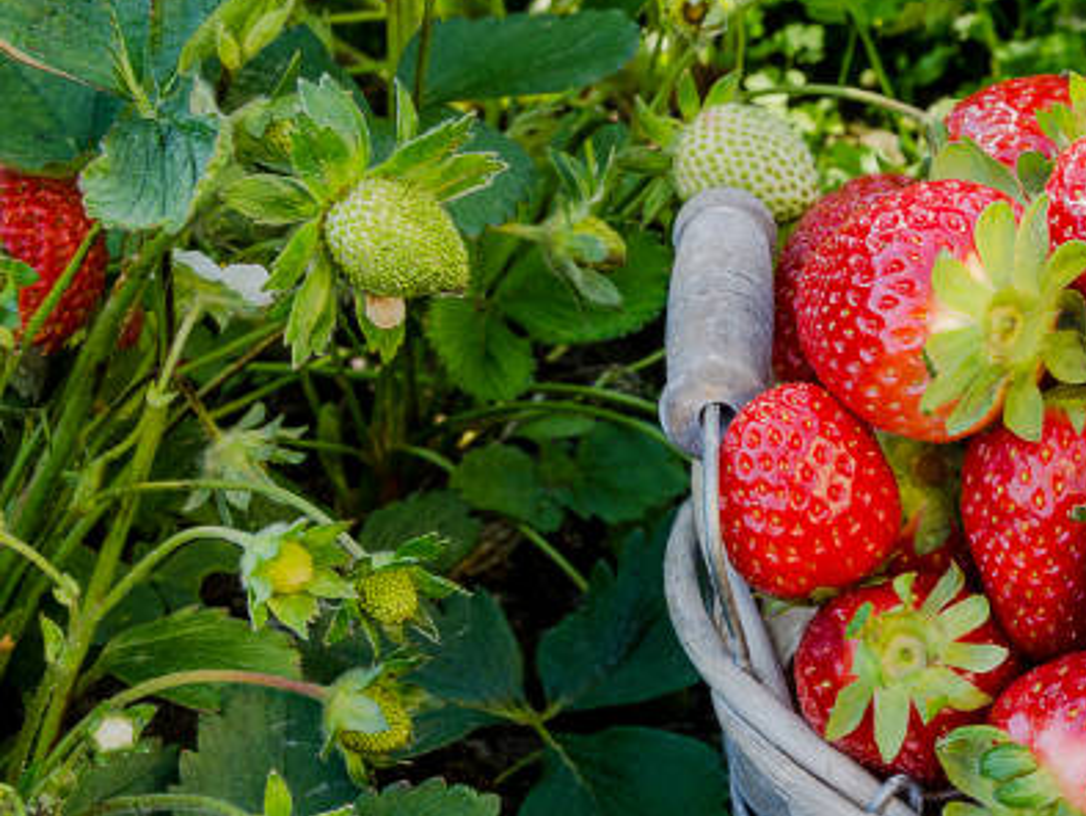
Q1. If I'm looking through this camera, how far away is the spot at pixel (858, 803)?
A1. 15 inches

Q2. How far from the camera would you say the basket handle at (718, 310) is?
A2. 16 inches

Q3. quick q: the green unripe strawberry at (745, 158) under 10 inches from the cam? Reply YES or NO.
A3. NO

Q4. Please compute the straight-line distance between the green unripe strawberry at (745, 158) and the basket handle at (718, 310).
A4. 2 inches

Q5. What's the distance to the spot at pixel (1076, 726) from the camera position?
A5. 15 inches

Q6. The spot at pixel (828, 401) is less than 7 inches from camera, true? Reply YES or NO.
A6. NO

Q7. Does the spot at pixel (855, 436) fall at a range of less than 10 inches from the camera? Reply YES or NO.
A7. NO

